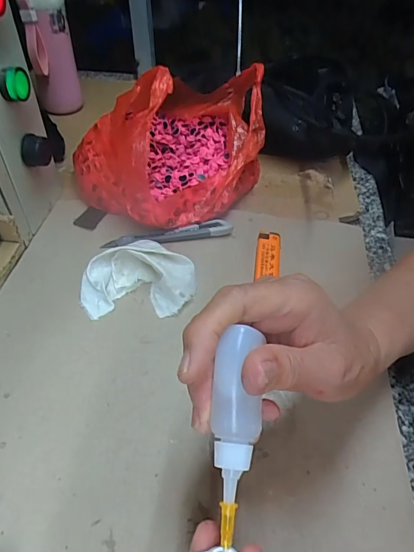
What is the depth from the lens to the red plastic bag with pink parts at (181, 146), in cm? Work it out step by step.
Edge pixels: (78, 146), (263, 146)
True span parallel to the image plane ≈ 20.3 cm
Span in the image = 263 − 78 = 185 px
Focal length ≈ 410 px
Depth = focal length × true span / span in the image = 410 × 20.3 / 185 = 45.0 cm
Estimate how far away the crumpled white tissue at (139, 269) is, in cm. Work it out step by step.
Edge pixels: (81, 280), (195, 280)
True span parallel to the image plane ≈ 10.6 cm
Span in the image = 195 − 81 = 114 px
Depth = focal length × true span / span in the image = 410 × 10.6 / 114 = 38.1 cm
